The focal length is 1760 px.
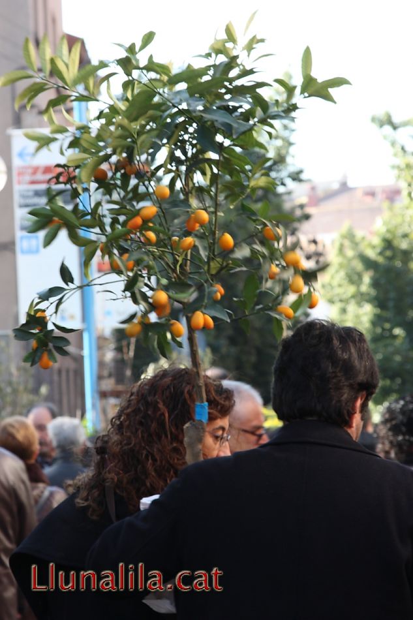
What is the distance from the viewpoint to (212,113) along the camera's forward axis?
421 cm

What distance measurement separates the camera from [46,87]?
4.62m

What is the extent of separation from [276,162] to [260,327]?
111ft

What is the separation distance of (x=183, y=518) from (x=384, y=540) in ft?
1.55

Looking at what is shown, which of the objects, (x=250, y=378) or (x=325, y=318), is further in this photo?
(x=250, y=378)

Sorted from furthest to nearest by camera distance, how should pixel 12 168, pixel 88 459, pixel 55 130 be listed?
pixel 12 168 > pixel 88 459 > pixel 55 130

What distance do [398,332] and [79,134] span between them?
155 ft

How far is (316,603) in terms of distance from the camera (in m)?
3.92

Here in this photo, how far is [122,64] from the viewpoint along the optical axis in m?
4.40

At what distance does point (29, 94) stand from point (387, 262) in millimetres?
45429

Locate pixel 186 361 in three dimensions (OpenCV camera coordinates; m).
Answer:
(-0.22, 0.57, 19.51)

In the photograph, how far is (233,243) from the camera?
15.3 feet

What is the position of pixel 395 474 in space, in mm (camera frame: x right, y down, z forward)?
(438, 380, 4088)

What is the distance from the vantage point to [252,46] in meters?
4.44

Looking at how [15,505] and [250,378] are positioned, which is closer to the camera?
[15,505]

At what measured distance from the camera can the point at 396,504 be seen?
402cm

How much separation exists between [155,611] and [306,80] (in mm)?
1491

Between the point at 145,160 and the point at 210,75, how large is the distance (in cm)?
36

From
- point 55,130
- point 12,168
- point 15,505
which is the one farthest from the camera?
point 12,168

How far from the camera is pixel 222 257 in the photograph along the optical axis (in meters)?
4.68

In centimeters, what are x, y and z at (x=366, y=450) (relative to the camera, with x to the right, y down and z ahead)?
(38, 33, 420)

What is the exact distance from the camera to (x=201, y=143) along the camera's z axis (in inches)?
170
